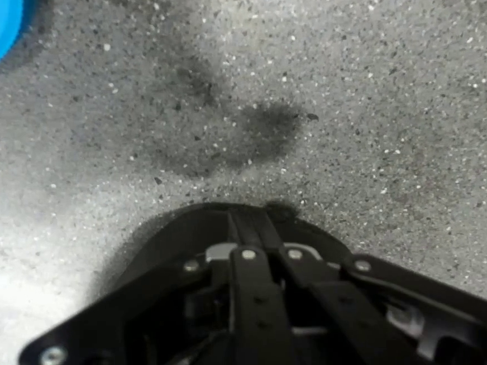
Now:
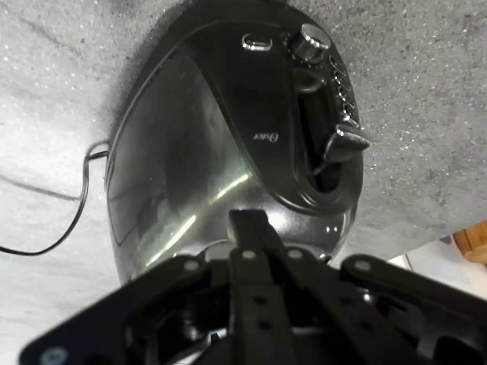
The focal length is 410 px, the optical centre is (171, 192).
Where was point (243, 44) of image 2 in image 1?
hidden
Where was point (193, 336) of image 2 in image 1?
moved
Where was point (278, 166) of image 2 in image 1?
out of view
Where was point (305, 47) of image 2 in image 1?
hidden
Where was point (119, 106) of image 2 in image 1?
hidden
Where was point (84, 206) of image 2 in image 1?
out of view
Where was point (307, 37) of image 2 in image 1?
hidden
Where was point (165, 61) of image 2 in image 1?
hidden
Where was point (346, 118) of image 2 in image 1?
out of view
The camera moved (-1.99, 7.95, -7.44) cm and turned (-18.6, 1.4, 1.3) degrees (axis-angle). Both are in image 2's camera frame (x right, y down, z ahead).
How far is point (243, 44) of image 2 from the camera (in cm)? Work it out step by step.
Same point in image 1: hidden, so can't triangulate
Estimated depth ≈ 27.1 cm
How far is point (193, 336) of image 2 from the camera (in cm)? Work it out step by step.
Same point in image 1: it moved, so can't triangulate
Estimated depth ≈ 12.3 cm
